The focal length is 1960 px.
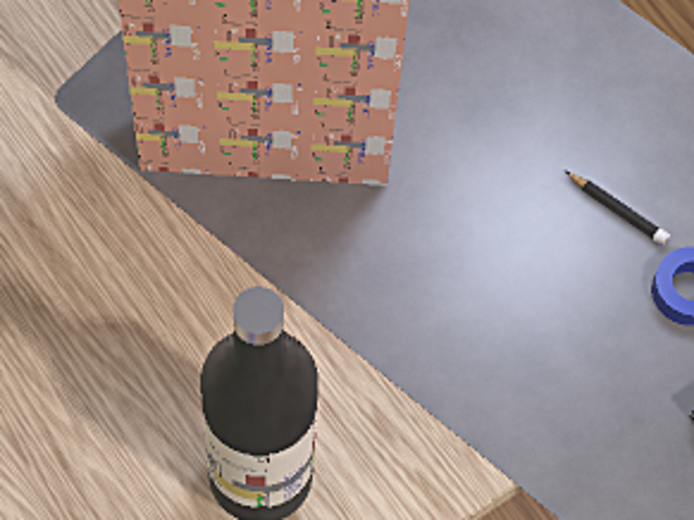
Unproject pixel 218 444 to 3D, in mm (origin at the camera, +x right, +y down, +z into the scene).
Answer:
(-84, 121, 1278)

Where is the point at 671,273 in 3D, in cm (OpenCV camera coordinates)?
(24.1, 1.0, 147.3)

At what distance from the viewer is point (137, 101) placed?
1416 millimetres

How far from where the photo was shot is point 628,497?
141.8 centimetres

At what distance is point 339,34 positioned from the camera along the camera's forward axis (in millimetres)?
1320

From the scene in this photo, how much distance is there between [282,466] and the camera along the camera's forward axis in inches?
50.91

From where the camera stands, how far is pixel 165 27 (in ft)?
4.337

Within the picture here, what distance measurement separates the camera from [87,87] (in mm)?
1544

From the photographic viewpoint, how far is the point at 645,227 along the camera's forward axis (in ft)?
4.917

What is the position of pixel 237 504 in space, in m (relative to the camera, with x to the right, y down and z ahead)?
(-0.077, 0.172, 1.370)

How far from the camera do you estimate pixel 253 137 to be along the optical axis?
1.456 m

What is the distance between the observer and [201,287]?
1.476 metres
